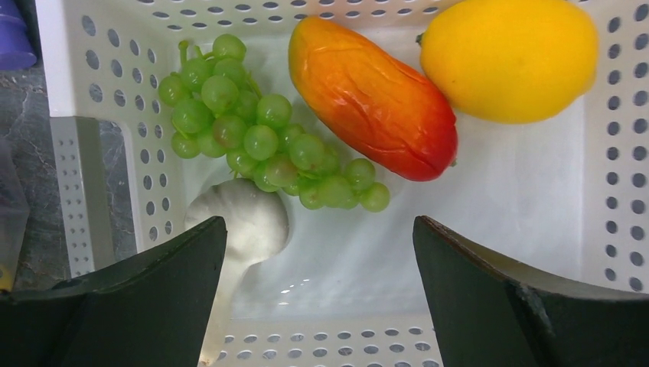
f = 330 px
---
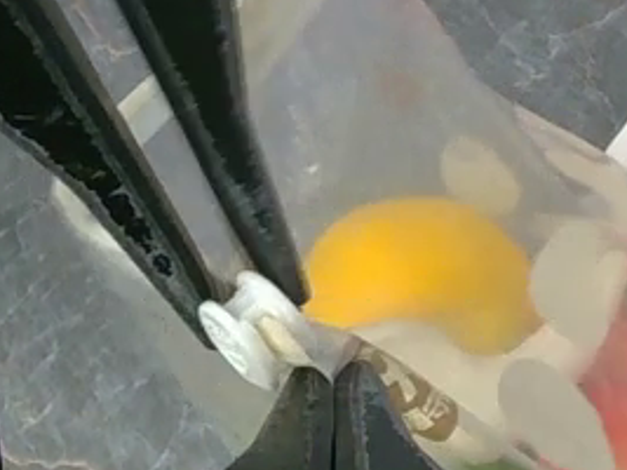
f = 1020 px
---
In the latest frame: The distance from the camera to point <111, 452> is 17.4 inches.
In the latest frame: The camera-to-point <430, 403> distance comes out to 6.7 inches.
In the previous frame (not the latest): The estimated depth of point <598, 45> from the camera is 6.2 inches.
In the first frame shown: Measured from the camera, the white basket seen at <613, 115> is 7.5 inches away.
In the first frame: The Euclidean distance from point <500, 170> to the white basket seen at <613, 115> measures 2.6 inches.
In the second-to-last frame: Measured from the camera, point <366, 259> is 8.8 inches away.
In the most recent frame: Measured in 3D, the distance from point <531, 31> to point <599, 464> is 13.7 inches.
